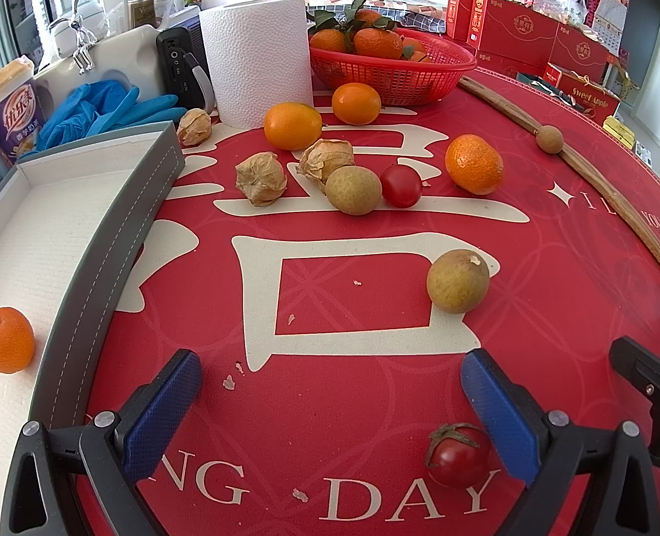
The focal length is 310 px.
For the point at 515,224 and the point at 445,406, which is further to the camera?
the point at 515,224

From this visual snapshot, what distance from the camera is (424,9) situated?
1.035 metres

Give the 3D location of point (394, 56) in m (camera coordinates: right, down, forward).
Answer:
(0.052, -0.170, 0.202)

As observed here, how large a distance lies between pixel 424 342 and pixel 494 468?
0.060 metres

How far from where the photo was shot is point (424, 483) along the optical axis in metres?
0.085

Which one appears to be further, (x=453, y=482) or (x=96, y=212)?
(x=96, y=212)

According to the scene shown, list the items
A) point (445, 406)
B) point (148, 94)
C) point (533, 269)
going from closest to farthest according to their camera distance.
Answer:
point (445, 406) → point (533, 269) → point (148, 94)

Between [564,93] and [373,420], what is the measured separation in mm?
1449

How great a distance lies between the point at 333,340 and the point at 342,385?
0.018 meters

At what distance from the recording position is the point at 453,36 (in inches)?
41.30

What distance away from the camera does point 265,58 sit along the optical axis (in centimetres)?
17.0

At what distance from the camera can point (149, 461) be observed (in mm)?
62

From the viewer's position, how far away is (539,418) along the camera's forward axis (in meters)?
0.062

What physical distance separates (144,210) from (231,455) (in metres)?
0.129

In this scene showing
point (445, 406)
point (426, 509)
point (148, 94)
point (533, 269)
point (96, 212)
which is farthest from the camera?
point (148, 94)

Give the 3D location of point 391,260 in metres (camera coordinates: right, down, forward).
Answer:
(0.028, -0.004, 0.140)

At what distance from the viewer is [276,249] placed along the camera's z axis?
0.144 m

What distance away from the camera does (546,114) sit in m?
0.266

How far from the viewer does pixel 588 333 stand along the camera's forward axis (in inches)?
4.48

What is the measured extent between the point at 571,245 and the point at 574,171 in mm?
108

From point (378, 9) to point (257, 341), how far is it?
5.015 feet

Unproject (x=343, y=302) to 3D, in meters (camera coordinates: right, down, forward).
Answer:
(0.006, 0.014, 0.128)

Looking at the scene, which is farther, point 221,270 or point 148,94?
point 148,94
